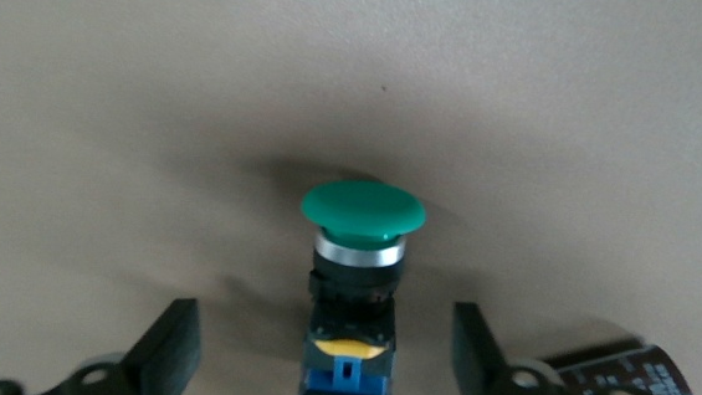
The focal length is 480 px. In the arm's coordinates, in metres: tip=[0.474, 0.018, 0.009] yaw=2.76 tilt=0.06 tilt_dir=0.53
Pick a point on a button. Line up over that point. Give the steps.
Button: pixel (362, 278)
Spot straight below the gripper: (330, 318)
Error right in the image ≈ 0.012 m
Error up in the image ≈ 0.024 m
Image right, in the arm's axes = (cos(yaw), sin(yaw)) = (cos(2.76), sin(2.76)) = (-0.928, 0.372)
Image up, in the arm's axes = (-sin(yaw), cos(yaw)) = (-0.372, -0.928)
Move = error right × image right + error up × image up = 0.012 × (-0.928, 0.372) + 0.024 × (-0.372, -0.928) = (-0.020, -0.018) m
Goal = tip + move = (0.474, 0.018) + (-0.020, -0.018) = (0.454, 0.000) m
Length of the move = √((-0.020)² + (-0.018)²) = 0.027 m
Lined up before moving (within 0.02 m)? 0.027 ≥ 0.02, so no
